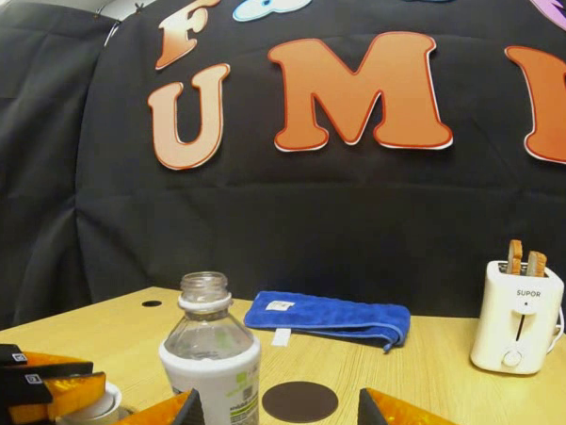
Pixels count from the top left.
Q1. Camera-wise, the surface at x=138, y=341 or the surface at x=395, y=376, which is closer?
1. the surface at x=395, y=376 2. the surface at x=138, y=341
A1. 1.

Q2. Give me the range from the camera to the surface at x=375, y=373.
1. 215 mm 2. 349 mm
A2. 2.

Q3. Pick the farther one: the surface at x=476, y=196 or the surface at x=202, y=385.
1. the surface at x=476, y=196 2. the surface at x=202, y=385
A3. 1.

Q4. With the surface at x=504, y=294 as zero, what's the depth of the surface at x=460, y=258?
1. 100 mm 2. 186 mm 3. 347 mm
A4. 2.

